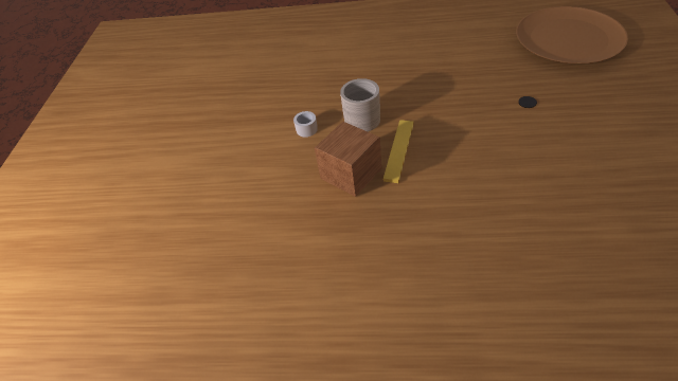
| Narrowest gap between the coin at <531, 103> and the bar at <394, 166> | 0.156 m |
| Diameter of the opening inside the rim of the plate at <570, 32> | 0.163 m |
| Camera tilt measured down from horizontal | 48° |
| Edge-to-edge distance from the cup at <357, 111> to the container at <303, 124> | 0.040 m |
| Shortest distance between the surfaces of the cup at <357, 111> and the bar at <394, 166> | 0.029 m |
